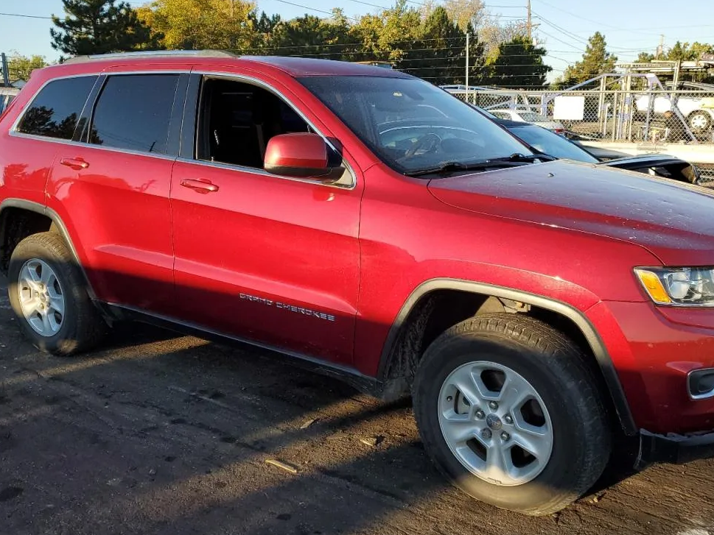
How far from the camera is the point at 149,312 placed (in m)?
4.33

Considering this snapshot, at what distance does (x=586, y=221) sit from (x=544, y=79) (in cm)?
5544

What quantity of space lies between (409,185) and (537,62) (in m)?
52.2

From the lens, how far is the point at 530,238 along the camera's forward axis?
2.85 meters

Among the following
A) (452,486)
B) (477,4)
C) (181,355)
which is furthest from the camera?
(477,4)

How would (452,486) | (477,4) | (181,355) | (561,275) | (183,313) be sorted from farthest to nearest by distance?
(477,4) → (181,355) → (183,313) → (452,486) → (561,275)

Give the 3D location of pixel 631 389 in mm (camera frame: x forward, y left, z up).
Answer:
(2718, -1031, -460)

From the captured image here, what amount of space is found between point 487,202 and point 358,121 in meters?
0.91

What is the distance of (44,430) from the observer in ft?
12.6

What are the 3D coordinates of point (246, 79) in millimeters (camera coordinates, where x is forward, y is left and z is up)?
(3888, 590, 1008)

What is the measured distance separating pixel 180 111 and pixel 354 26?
5665cm

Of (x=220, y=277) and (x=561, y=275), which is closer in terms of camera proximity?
(x=561, y=275)

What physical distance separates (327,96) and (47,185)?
207 centimetres

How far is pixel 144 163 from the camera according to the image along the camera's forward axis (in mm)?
4142

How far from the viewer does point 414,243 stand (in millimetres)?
3125

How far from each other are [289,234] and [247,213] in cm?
30

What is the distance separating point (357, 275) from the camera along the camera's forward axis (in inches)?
131

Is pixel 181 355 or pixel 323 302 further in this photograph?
pixel 181 355

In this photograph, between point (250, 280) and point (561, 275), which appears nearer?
point (561, 275)

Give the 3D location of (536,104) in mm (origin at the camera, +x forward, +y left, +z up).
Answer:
(22926, -5674, 5185)

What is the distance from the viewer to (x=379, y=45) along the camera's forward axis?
164ft

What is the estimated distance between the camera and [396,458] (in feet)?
11.7

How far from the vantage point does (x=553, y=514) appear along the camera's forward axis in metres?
3.09
